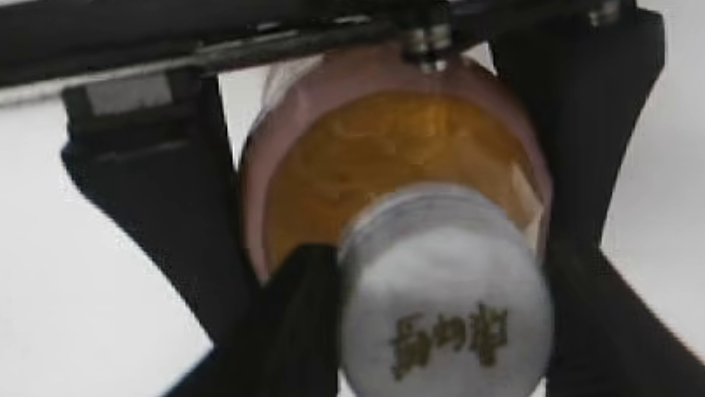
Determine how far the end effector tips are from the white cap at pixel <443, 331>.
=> Estimated at 14 mm.
